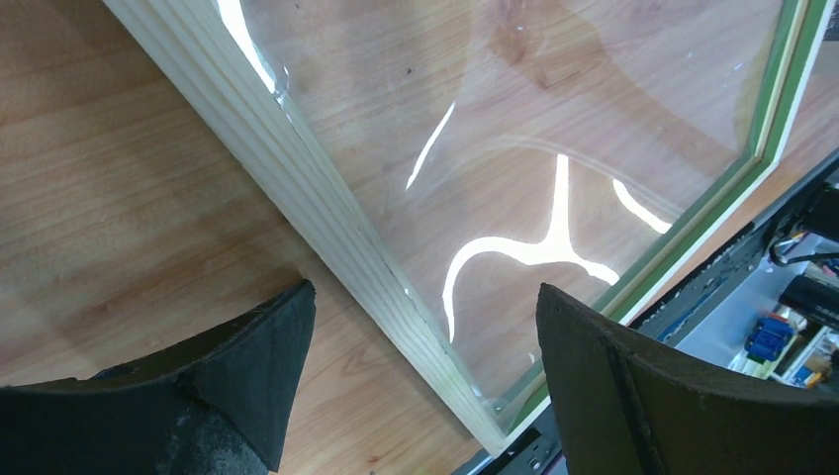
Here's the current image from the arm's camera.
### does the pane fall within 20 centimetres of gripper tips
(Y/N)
Y

